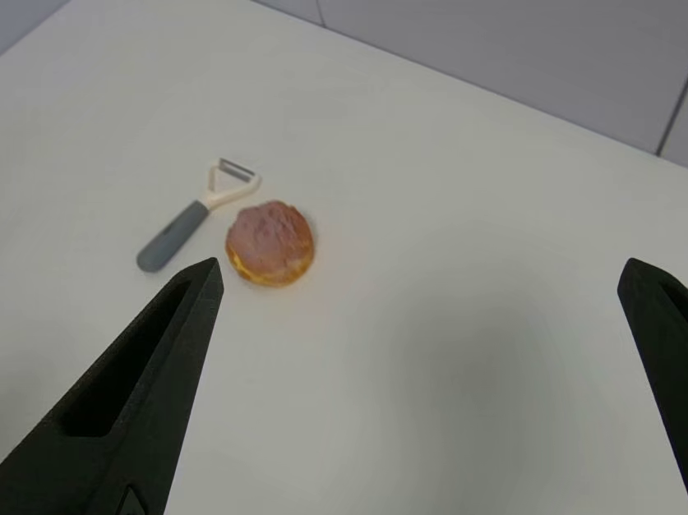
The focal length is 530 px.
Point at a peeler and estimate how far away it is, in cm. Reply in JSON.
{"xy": [158, 251], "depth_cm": 53.1}
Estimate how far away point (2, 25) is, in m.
0.713
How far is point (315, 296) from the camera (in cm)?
50.1
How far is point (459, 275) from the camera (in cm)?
48.4
